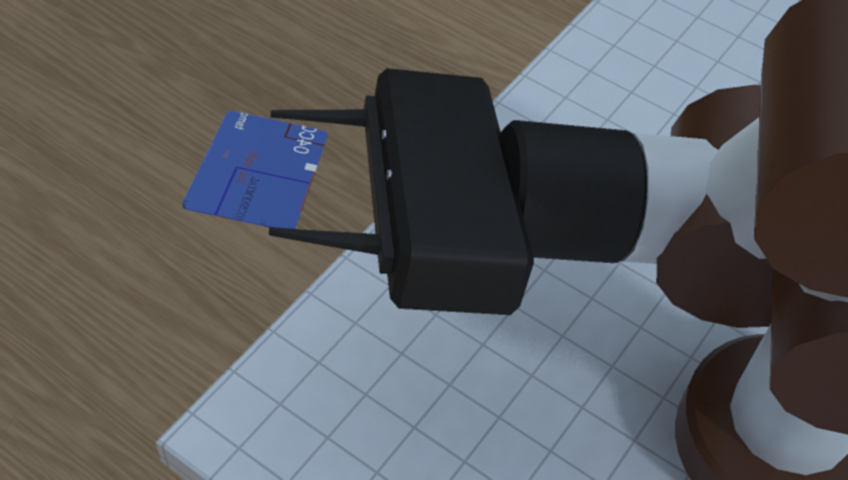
The card near (257,171) and the point at (723,382): distance? Answer in m. Use a full sentence.
Going straight from the card near (257,171) to the point at (723,382) covers 0.292 m.
The point at (691,104) and the point at (745,326): distance? Answer in m. Use a full sentence.
Going straight from the point at (691,104) to the point at (745,326) covers 0.125 m.
The point at (428,183) and the point at (553,231): distance? Answer in m. Use a full sentence.
Going straight from the point at (428,183) to the point at (553,231) covers 0.068 m.
The point at (706,443) and the point at (164,251): distance? Answer in m. Use a full sentence.
Going straight from the point at (706,443) to the point at (164,251) covers 1.228 m.
In this image, is the point at (553,231) over 0.3 m away from the camera? (yes/no)
yes
